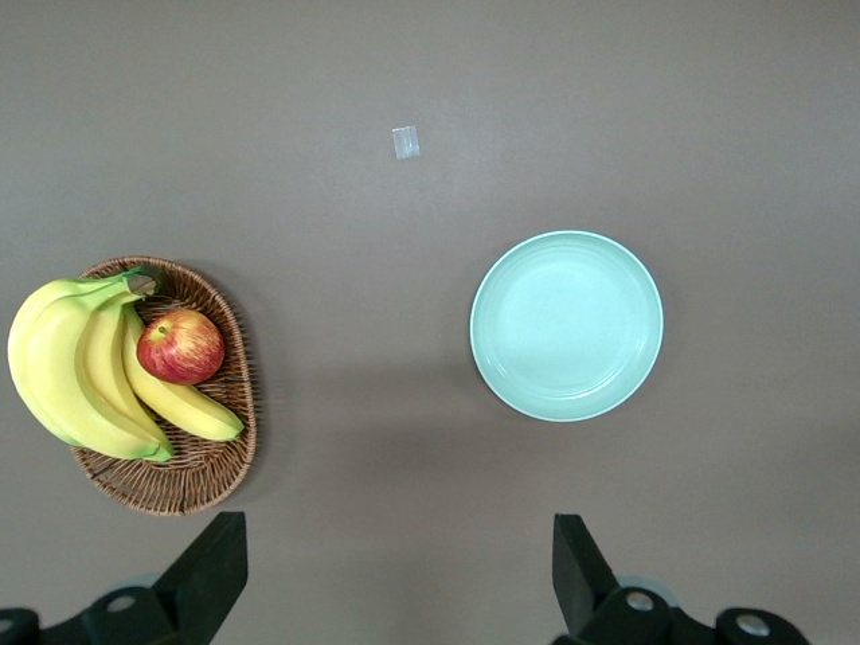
Prompt: State the position of the small pale scrap relative to the fingertips of the gripper as x, y, z values in m, with the camera axes being x right, y down, z forward.
Response: -0.017, -0.246, 0.367

